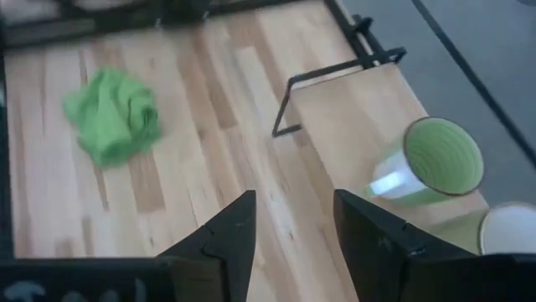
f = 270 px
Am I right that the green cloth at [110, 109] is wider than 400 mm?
No.
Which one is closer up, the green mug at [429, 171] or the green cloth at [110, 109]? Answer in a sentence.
The green mug at [429, 171] and the green cloth at [110, 109] differ in depth, and the closer of them is the green mug.
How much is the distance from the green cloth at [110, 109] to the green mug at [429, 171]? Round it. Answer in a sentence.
The green cloth at [110, 109] and the green mug at [429, 171] are 50 cm apart.
